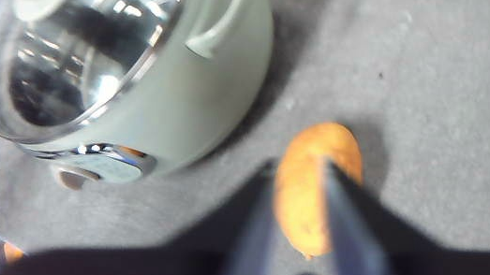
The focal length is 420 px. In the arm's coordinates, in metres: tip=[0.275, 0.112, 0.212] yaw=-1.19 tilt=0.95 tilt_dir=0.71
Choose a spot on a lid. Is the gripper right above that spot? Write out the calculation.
Lid: at (92, 0)
Spot straight below the gripper: (414, 252)
Offset right in the picture ≈ -0.265 m
Offset up in the picture ≈ 0.230 m
Picture right, in the arm's axes = (cos(yaw), sin(yaw)) = (cos(-1.19), sin(-1.19)) = (0.372, -0.928)
Picture up, in the arm's axes = (-sin(yaw), cos(yaw)) = (0.928, 0.372)
Move = offset right × picture right + offset up × picture up = -0.265 × (0.372, -0.928) + 0.230 × (0.928, 0.372) = (0.115, 0.331) m
New position = tip + move = (0.275, 0.112) + (0.115, 0.331) = (0.390, 0.443) m
Distance to move = √(0.115² + 0.331²) = 0.350 m
Lined up (within 0.02 m)? 0.350 ≥ 0.02, so no
